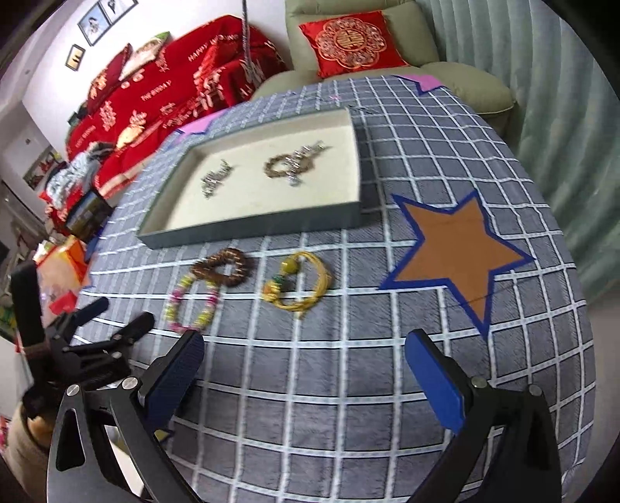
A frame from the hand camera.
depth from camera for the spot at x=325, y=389 I'd estimate 0.157 metres.
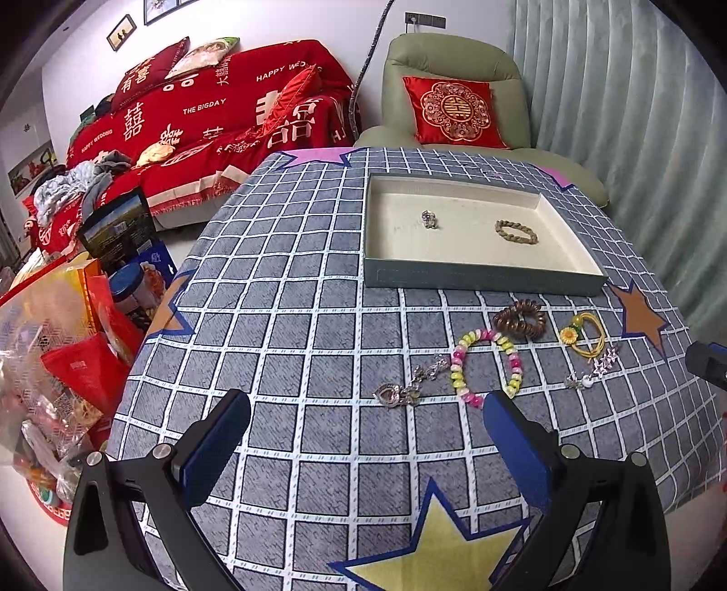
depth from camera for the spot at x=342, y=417 I'd estimate 0.189 metres.
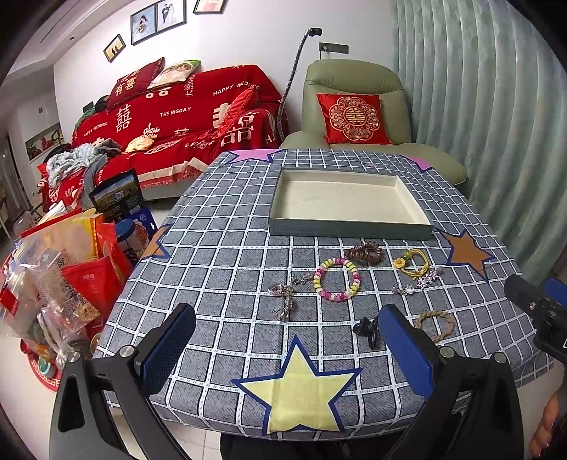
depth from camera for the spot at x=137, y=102 I'd estimate 1.348 metres.
